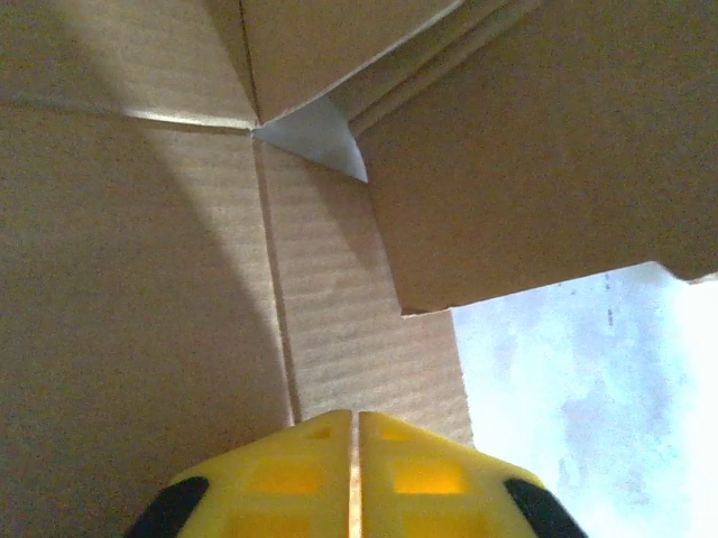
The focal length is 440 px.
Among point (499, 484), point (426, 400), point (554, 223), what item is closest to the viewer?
point (499, 484)

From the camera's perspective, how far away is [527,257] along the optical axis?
3.48 inches

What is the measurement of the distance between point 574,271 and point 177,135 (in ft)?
0.273

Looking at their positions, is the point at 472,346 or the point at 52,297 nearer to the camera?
the point at 52,297

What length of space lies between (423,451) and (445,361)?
5.1 cm

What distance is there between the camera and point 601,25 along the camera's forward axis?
71 mm

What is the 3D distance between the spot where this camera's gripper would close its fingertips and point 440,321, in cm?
4.3

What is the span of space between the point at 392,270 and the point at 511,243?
0.110 feet

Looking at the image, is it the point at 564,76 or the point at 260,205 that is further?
the point at 260,205

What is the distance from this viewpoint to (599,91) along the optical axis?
73mm

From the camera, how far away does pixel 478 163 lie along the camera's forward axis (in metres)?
0.091

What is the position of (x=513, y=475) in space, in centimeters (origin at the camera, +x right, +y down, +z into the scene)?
(2.4, 3.0, 6.5)

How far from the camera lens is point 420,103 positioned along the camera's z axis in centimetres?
9.8

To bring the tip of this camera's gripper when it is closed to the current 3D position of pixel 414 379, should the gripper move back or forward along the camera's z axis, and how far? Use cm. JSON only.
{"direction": "forward", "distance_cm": 2.1}

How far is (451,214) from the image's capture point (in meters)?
0.099

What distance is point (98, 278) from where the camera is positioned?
3.12 inches

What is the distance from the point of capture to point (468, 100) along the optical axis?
90 millimetres

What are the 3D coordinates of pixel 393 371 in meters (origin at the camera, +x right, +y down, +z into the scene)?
(0.011, 0.025, 0.111)

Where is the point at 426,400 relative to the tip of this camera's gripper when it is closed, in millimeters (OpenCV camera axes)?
(19, -1, 22)

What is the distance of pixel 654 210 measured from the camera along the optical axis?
7.2 cm

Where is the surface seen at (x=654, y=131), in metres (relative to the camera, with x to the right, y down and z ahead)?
(0.048, -0.022, 0.069)

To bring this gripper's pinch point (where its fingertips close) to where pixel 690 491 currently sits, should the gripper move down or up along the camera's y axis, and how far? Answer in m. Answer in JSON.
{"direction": "down", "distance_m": 0.058}

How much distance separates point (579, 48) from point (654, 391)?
0.162 meters

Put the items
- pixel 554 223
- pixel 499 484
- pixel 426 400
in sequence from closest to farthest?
pixel 499 484 → pixel 554 223 → pixel 426 400

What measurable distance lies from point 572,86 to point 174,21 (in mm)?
81

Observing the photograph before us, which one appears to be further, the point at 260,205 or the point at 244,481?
the point at 260,205

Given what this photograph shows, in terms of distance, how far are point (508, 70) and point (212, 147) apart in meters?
0.061
